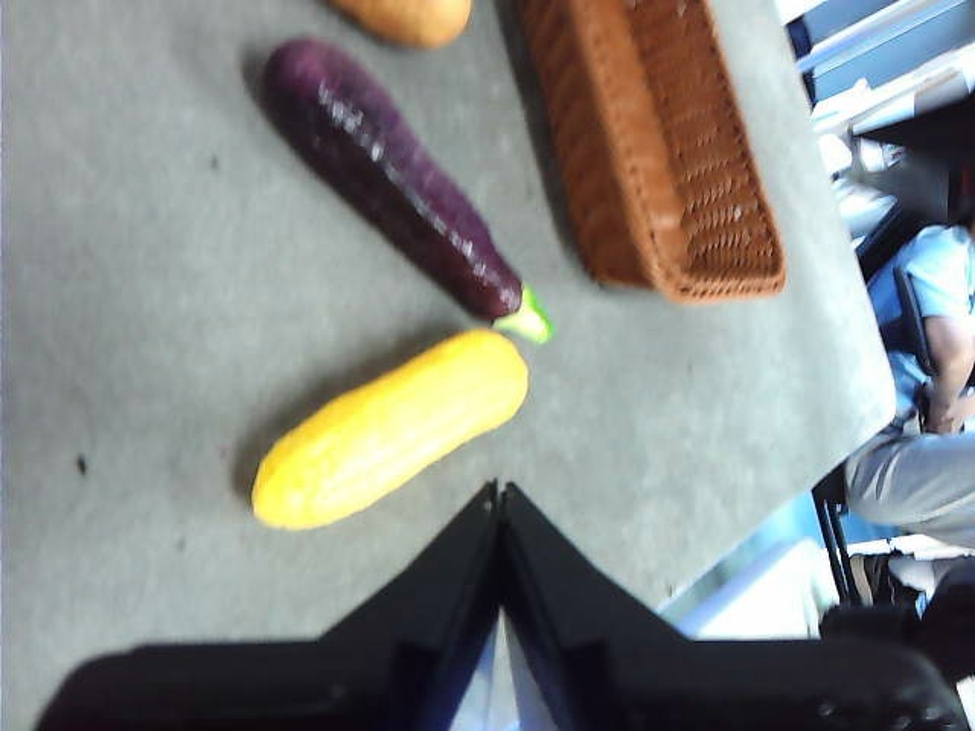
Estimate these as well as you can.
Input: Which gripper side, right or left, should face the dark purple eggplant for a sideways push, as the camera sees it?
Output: left
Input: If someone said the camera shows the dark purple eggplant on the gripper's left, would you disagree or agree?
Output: agree
